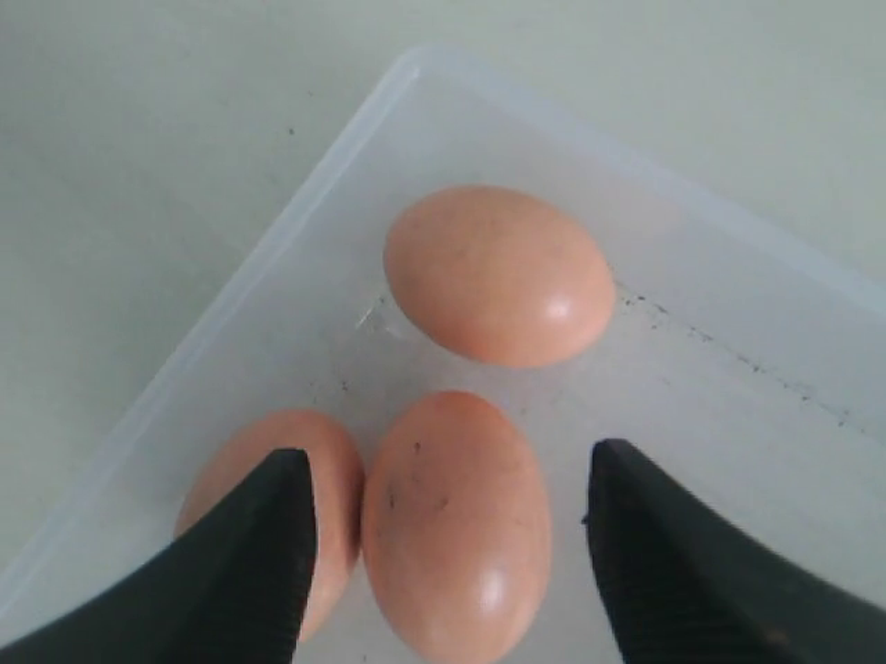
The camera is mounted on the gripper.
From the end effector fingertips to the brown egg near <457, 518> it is 2 cm.
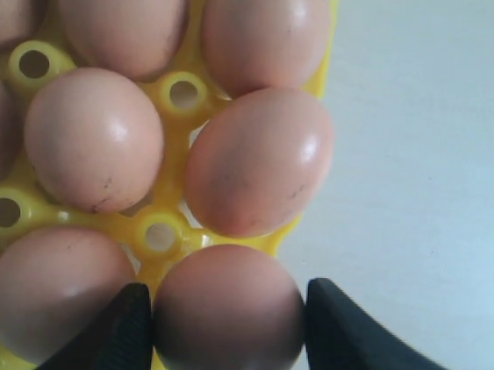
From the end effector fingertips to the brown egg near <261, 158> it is 4 cm.
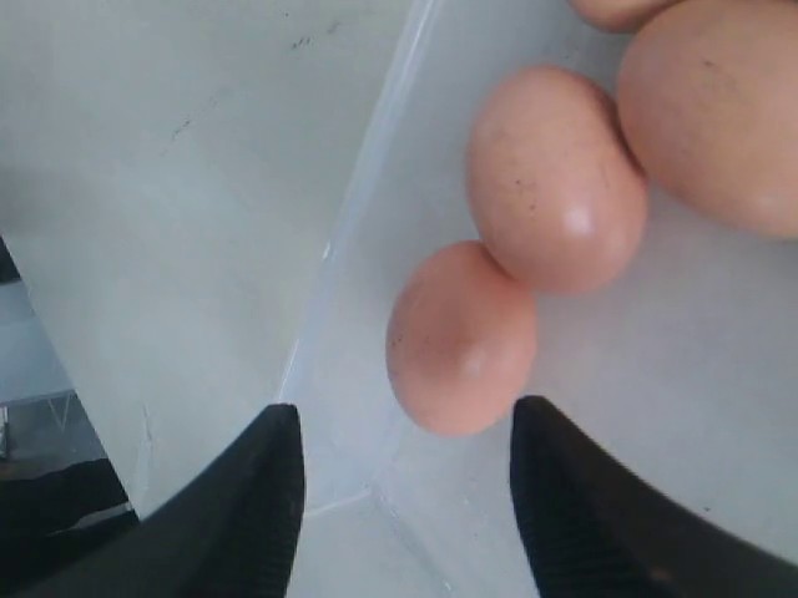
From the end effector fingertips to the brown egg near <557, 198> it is 6 cm.
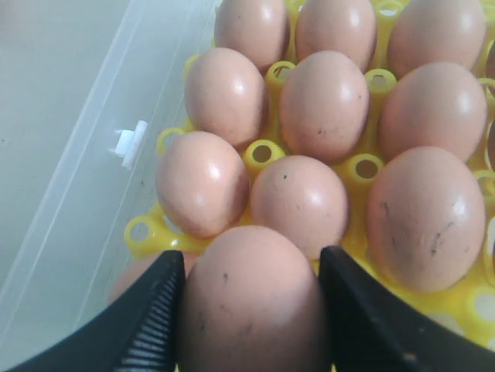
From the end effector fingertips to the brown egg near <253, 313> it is 3 cm.
